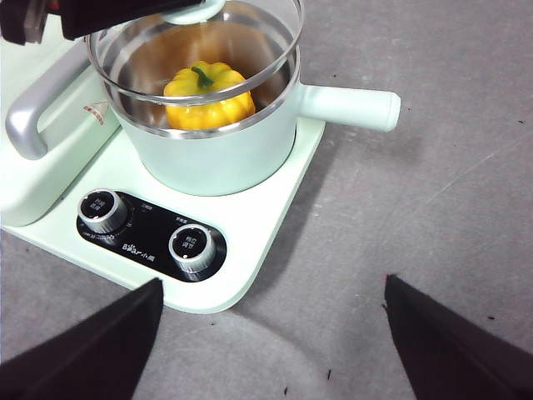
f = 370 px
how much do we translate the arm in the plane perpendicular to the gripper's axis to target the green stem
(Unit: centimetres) left: 6.0 / up: 4.9
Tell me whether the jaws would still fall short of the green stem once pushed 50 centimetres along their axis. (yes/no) no
